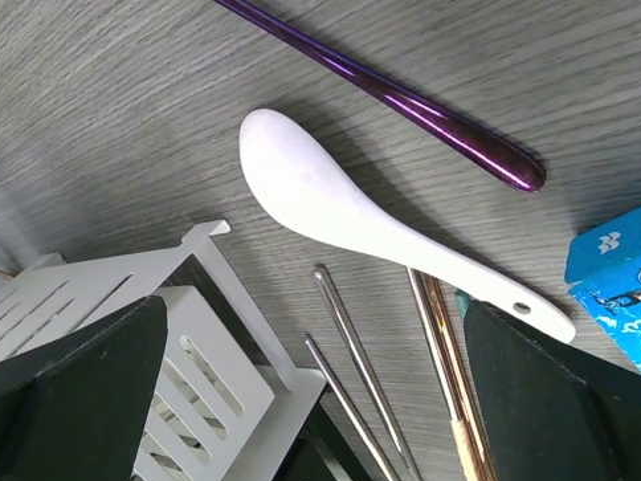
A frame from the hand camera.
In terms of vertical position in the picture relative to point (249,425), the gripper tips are further up.
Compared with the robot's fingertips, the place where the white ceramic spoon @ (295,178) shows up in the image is higher.
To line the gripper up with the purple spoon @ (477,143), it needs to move 1.9 inches right.
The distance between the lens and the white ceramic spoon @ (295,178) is 6.9 inches.
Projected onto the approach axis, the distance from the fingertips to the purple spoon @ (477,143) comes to 1.5 inches.
